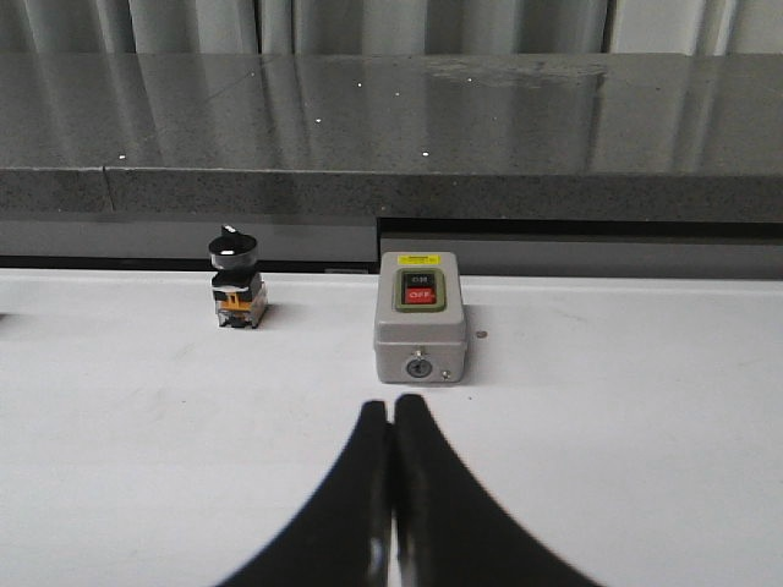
Determine whether the grey switch box is narrower than 0.04 m.

nope

What's the camera's distance to the grey switch box? Answer in metres. Leave out the unit.

0.380

